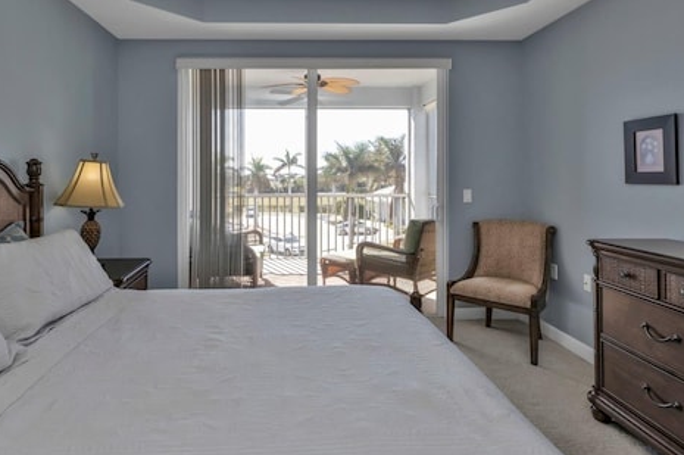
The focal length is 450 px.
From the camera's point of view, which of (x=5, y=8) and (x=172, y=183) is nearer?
(x=5, y=8)

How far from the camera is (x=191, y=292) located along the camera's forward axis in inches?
92.9

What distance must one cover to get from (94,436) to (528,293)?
2.96 meters

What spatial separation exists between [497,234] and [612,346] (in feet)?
5.15

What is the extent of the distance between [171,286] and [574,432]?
3086mm

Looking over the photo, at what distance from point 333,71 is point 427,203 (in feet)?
4.84

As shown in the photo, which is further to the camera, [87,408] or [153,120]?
[153,120]

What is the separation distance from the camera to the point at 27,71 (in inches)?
94.8

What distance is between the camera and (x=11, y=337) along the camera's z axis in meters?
1.50

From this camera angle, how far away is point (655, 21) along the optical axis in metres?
2.60

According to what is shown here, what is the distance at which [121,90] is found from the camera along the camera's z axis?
3723mm

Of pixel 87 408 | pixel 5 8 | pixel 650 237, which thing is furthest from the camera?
pixel 650 237

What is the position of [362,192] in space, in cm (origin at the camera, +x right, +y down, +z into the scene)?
(18, -34, 414)

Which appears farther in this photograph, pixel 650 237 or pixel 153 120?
pixel 153 120

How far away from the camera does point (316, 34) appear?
3616 millimetres

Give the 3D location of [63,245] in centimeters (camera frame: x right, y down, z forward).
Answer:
(-130, 8, 204)

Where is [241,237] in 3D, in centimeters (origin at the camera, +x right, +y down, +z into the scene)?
(-90, 8, 398)

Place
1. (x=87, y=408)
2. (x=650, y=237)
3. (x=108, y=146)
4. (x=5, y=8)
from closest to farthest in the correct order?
1. (x=87, y=408)
2. (x=5, y=8)
3. (x=650, y=237)
4. (x=108, y=146)

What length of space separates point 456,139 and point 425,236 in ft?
2.99

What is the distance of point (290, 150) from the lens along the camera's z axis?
3992 millimetres

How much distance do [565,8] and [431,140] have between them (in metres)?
1.42

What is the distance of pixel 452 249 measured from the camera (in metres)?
4.08

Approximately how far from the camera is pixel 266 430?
1063 mm
